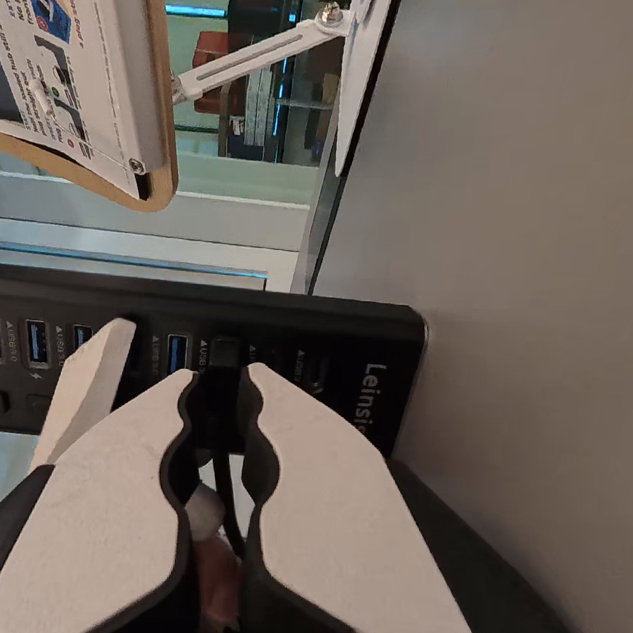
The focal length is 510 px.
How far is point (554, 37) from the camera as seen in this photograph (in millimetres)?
117

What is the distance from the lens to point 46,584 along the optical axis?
2.40 inches

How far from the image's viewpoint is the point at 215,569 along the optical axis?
6.88 inches

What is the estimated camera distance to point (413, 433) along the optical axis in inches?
5.84

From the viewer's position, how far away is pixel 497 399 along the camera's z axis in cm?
10.6

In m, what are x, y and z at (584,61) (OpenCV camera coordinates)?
(0.043, -0.040, 0.104)

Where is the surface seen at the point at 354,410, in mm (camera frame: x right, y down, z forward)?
(10, 29, 153)

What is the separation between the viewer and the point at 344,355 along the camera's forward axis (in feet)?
0.483

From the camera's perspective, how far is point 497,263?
4.70 inches

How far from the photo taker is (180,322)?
141 millimetres

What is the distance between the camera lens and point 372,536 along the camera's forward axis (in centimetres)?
7.8
